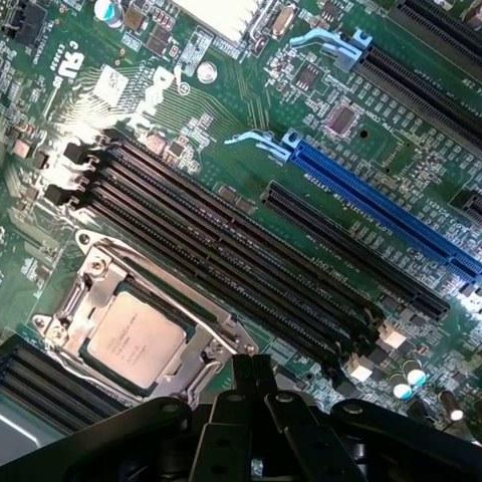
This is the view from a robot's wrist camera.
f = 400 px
teleop here, will the cpu seen at [133, 339] fit between the pads at 9 cm open?
(A) Yes
(B) No
A
If you stretched a string from the metal-framed socket seen at [78, 302] straight to the green motherboard seen at [231, 119], how long would it be?
(A) 5.1 cm
(B) 11.1 cm
B
Can you see whether the cpu seen at [133, 339] or the green motherboard seen at [231, 119] is farther from the camera?
(A) the cpu
(B) the green motherboard
A
